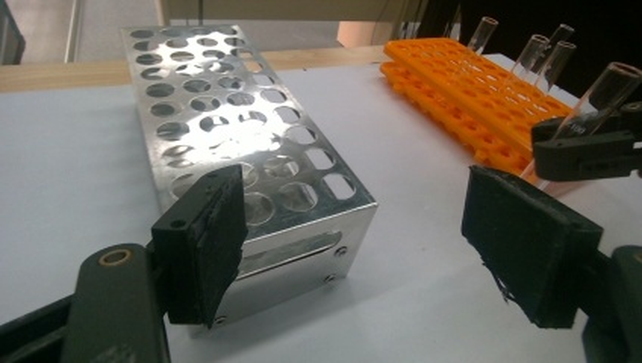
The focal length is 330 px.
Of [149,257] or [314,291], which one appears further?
[314,291]

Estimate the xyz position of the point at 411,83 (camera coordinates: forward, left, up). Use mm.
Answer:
(401, -110, 120)

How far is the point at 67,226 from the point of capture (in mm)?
215

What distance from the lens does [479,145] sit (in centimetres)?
33.0

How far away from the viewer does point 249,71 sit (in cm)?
25.0

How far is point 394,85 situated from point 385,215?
0.205m

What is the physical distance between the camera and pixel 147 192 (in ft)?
0.803

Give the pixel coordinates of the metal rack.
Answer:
[244, 144]

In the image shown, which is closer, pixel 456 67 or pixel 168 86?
pixel 168 86

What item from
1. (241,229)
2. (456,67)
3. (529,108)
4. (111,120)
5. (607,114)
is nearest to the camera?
(241,229)

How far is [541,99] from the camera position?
0.361 m

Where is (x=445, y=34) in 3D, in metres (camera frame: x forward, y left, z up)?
(1.442, -0.552, 0.653)

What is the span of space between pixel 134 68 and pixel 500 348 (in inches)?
12.03

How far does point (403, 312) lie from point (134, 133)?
0.866 ft

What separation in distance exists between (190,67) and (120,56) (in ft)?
6.092

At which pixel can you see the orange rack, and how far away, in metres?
(471, 83), 0.370 metres

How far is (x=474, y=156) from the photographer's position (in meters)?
0.346

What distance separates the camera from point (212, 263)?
7.6cm

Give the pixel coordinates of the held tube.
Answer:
[598,106]

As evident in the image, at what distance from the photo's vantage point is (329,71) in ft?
1.426
